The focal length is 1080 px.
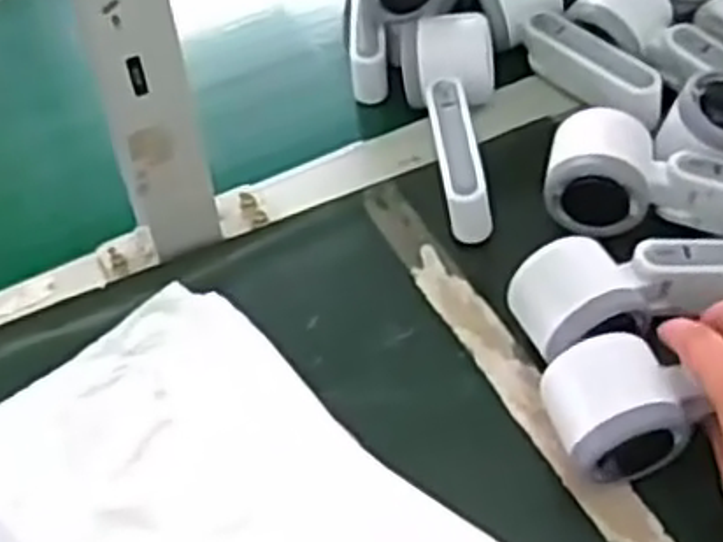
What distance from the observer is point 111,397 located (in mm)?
497

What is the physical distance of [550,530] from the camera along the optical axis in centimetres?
51.7

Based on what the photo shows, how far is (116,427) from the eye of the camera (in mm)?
487

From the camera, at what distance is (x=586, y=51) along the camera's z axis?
670 mm

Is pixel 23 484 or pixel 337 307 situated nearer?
pixel 23 484

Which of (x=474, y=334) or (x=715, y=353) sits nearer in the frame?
(x=715, y=353)

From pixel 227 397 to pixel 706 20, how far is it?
1.337 feet

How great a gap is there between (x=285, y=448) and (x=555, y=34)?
340 mm

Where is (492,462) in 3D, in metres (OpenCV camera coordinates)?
(0.065, 0.095, 0.541)

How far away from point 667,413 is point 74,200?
0.391 meters

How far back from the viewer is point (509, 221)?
630mm

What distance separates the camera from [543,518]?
521 millimetres

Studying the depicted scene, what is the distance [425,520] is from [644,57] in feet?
1.151

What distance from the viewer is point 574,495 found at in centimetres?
52.8

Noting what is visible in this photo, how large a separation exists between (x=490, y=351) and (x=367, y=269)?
87 mm

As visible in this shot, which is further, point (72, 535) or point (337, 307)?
point (337, 307)

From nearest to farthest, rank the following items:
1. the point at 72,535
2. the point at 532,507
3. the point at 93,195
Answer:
the point at 72,535 < the point at 532,507 < the point at 93,195

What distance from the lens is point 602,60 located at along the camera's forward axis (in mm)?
665

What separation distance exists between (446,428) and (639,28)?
0.970 ft

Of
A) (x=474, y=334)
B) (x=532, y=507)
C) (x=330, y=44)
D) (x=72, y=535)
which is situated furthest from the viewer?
(x=330, y=44)

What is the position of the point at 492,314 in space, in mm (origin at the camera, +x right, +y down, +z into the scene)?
(72, 24, 596)

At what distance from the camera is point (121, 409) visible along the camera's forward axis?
19.45 inches

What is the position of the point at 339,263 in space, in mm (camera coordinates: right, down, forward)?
(-12, -4, 618)
